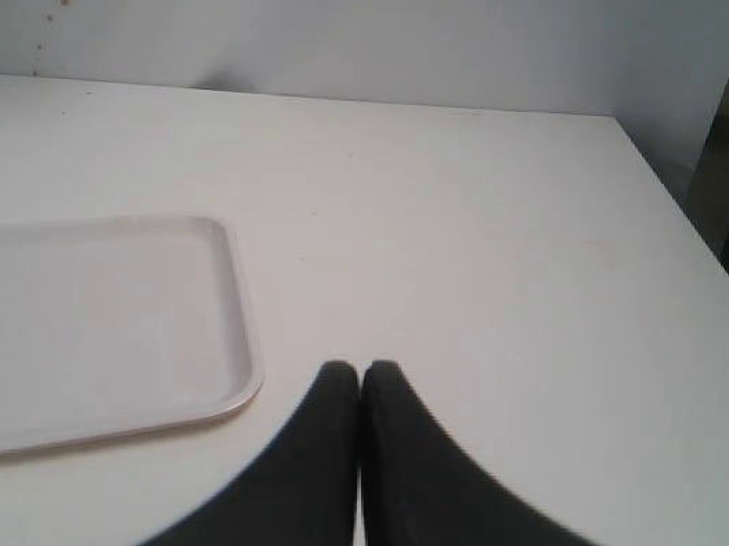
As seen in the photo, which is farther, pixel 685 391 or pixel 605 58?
pixel 605 58

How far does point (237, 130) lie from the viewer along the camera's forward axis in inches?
24.57

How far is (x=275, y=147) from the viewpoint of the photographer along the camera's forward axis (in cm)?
60.3

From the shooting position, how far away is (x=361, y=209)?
524mm

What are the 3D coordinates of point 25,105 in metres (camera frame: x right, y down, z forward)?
(-0.317, -0.157, 0.632)

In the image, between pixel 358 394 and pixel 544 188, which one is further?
pixel 544 188

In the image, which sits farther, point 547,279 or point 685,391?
point 547,279

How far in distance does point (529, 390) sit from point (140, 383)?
0.682 feet

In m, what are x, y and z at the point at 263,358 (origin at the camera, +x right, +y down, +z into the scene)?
(-0.056, 0.047, 0.377)

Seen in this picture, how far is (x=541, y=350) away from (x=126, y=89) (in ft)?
1.643

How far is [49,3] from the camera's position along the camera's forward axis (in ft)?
2.106

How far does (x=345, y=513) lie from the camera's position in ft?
0.236

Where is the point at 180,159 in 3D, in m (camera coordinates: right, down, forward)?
(-0.154, -0.095, 0.567)

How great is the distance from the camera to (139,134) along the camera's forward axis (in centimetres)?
60.0

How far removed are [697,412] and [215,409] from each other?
254mm

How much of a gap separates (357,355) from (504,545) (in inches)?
12.83

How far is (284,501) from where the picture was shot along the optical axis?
72 millimetres

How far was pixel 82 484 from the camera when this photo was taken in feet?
1.001

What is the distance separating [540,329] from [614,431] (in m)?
0.081

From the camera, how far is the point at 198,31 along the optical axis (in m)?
0.660

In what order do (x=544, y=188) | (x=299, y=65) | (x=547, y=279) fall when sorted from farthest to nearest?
(x=299, y=65) > (x=544, y=188) > (x=547, y=279)

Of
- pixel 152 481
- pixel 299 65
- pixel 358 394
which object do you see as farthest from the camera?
pixel 299 65

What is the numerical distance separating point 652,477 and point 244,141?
1.392 feet
